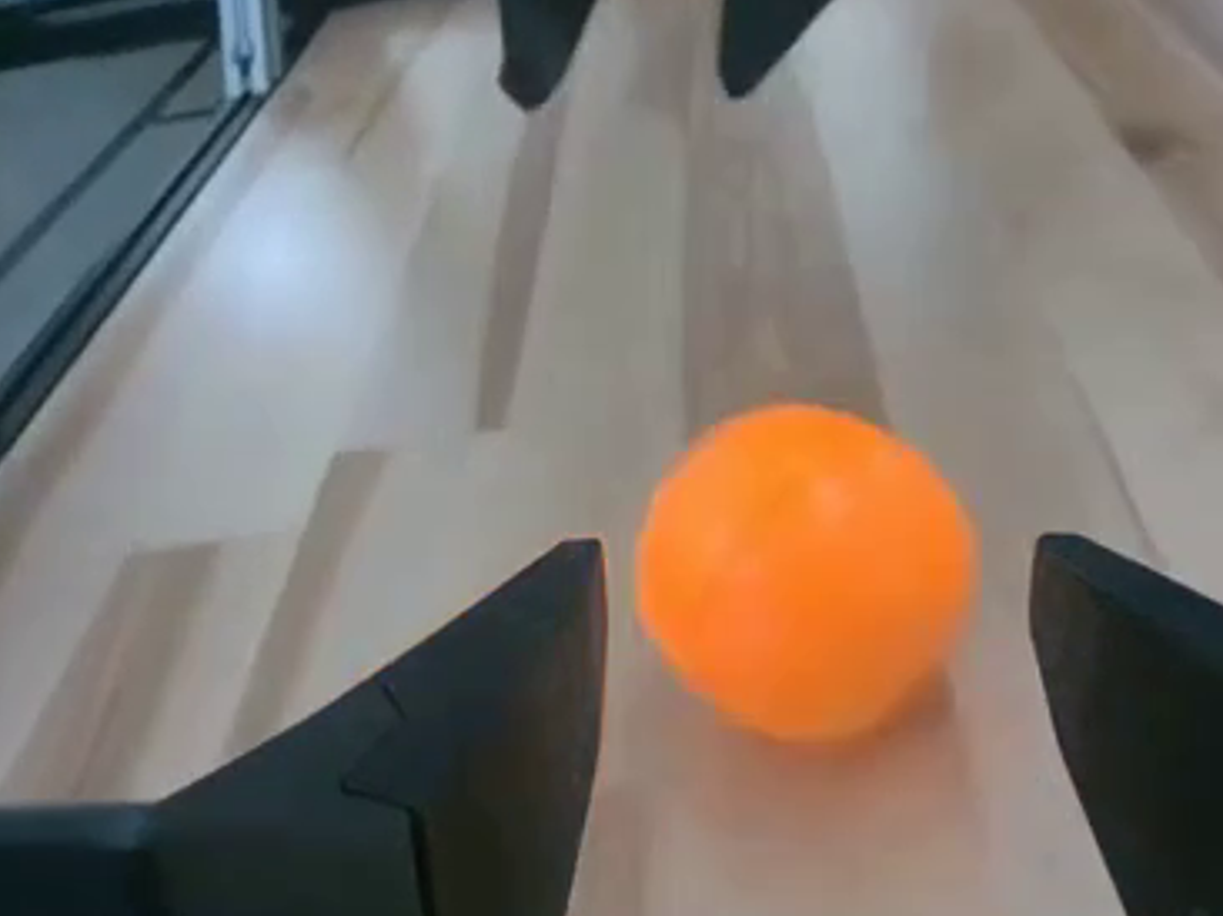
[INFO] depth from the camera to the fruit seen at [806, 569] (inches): 6
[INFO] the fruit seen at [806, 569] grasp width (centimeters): 5
